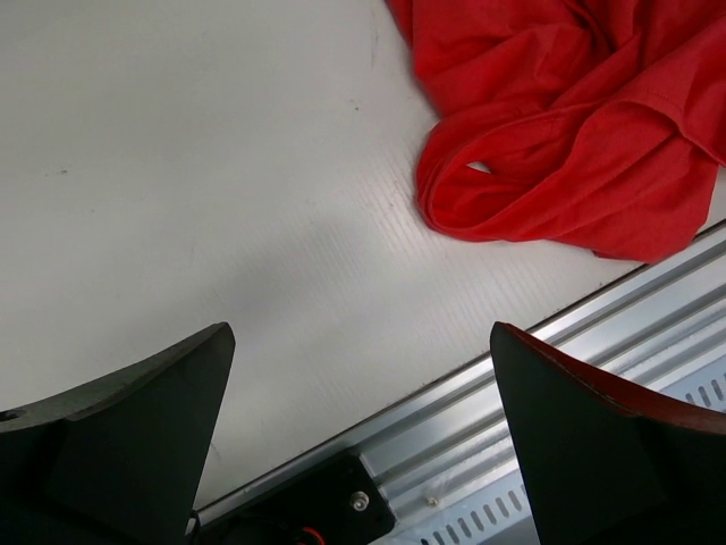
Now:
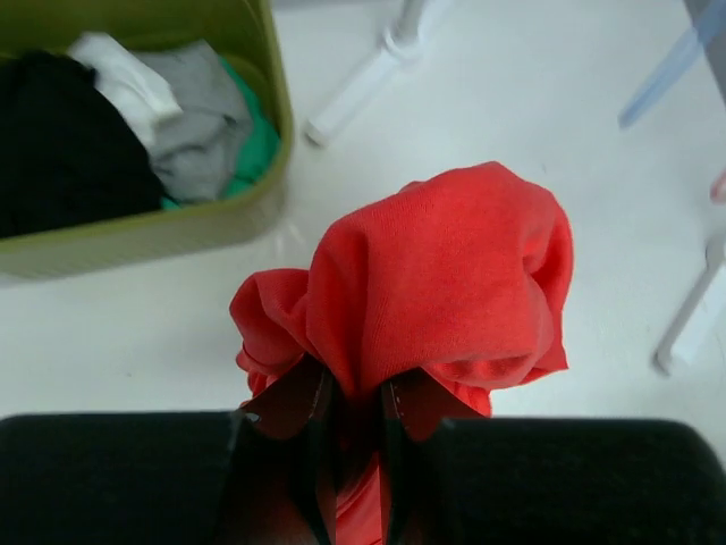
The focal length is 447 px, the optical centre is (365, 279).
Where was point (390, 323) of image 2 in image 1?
moved
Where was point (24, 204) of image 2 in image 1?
out of view
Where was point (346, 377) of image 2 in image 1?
on the gripper
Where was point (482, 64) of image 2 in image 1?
out of view
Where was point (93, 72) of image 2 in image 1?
out of view
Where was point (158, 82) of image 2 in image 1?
out of view
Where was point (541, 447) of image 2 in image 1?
on the gripper
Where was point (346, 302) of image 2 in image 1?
moved
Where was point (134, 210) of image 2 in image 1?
out of view
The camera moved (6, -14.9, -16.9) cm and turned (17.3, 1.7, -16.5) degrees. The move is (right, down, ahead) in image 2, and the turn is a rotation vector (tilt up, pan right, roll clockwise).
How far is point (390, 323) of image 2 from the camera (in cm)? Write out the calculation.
Same point in image 1: it moved, so can't triangulate
Estimated depth ≈ 10.0 cm
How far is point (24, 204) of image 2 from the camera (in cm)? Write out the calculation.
Same point in image 1: out of view, so can't triangulate
Estimated depth ≈ 40.4 cm
